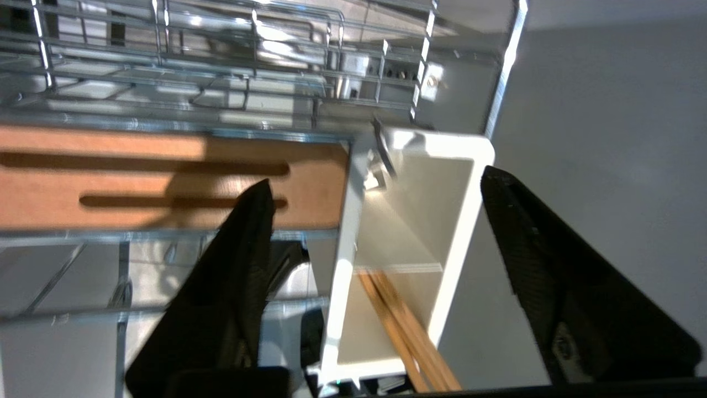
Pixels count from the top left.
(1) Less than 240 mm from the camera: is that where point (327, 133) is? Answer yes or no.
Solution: Yes
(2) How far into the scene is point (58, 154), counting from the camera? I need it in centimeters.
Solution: Approx. 14.7 cm
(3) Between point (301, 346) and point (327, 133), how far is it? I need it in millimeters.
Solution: Approx. 576 mm
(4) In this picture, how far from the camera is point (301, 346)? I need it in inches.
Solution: Approx. 26.1 in
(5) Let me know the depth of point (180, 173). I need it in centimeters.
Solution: Approx. 16.3 cm
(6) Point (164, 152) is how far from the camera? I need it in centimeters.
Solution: Approx. 15.7 cm
